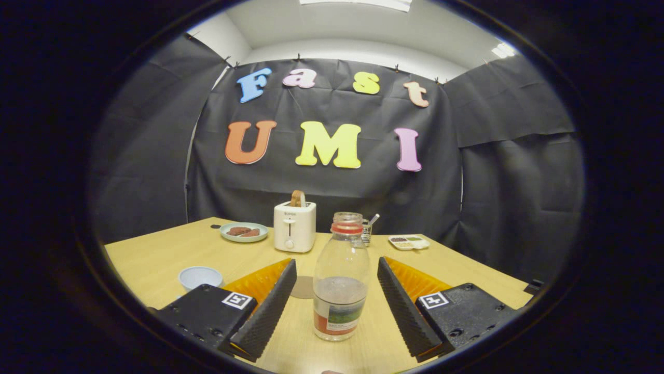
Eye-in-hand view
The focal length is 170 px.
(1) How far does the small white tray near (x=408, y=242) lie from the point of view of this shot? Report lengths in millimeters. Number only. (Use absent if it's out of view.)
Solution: 601
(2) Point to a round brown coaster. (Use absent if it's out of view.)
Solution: (x=303, y=288)
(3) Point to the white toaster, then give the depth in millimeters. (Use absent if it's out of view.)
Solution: (x=294, y=226), 483 millimetres
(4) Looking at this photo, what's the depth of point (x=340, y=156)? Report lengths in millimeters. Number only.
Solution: 868
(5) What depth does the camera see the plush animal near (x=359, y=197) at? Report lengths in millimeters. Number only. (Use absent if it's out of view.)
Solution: absent
